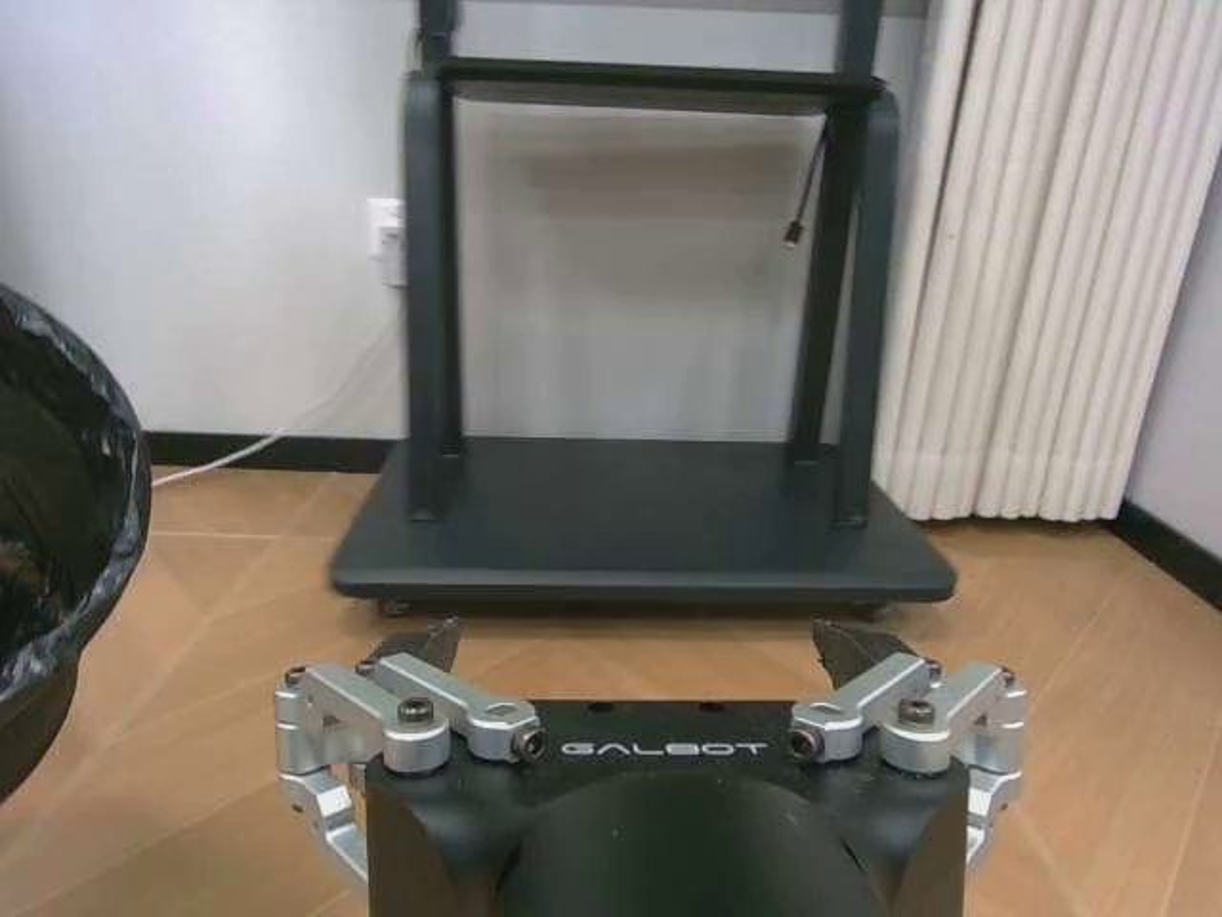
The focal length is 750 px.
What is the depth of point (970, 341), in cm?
100.7
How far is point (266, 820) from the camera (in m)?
0.598
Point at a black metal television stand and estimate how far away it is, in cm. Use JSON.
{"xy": [468, 516], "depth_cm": 91.8}
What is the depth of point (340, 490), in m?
1.180
